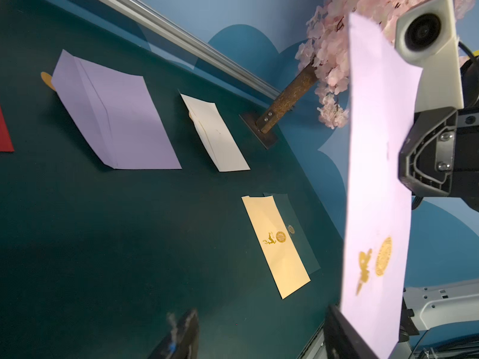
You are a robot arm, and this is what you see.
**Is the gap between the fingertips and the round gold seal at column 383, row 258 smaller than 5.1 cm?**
no

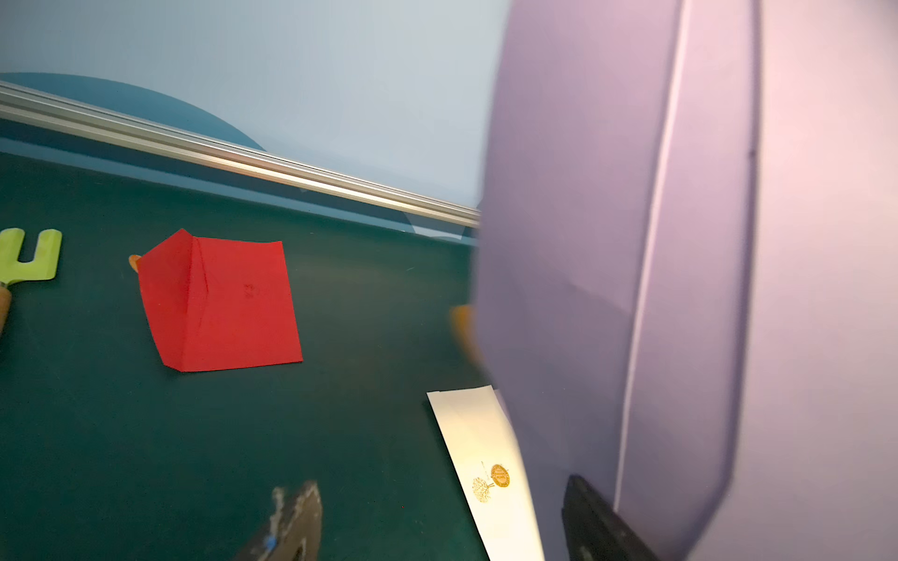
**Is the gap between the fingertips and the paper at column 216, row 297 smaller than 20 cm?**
no

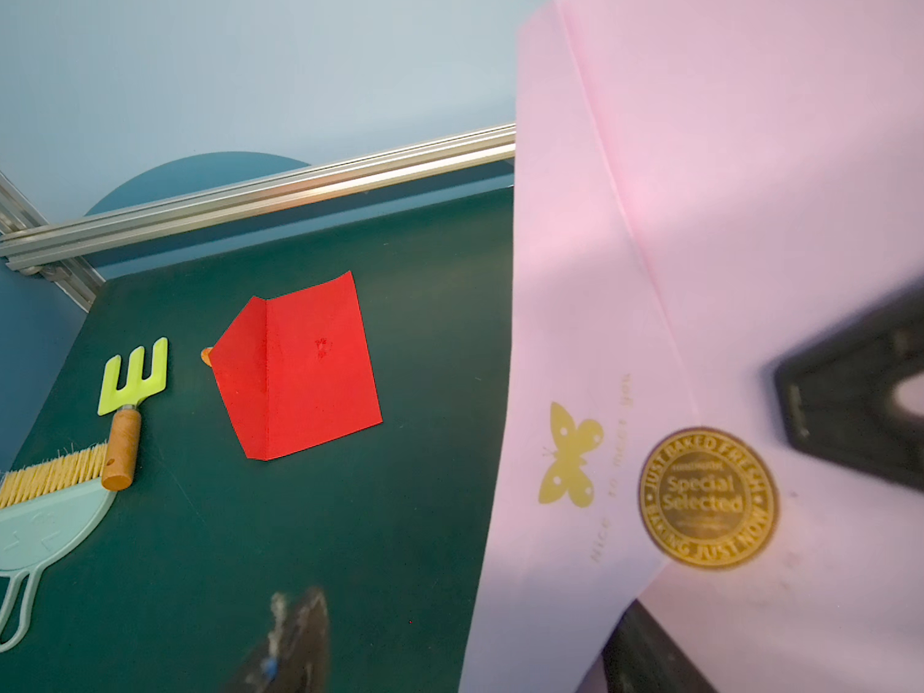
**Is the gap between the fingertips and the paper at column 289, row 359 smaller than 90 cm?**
yes

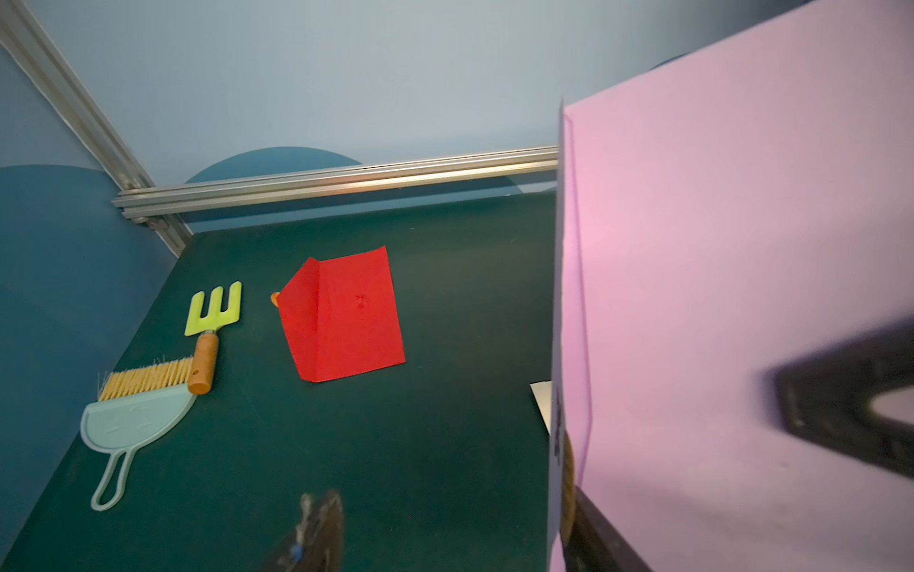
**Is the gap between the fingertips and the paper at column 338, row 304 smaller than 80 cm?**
yes

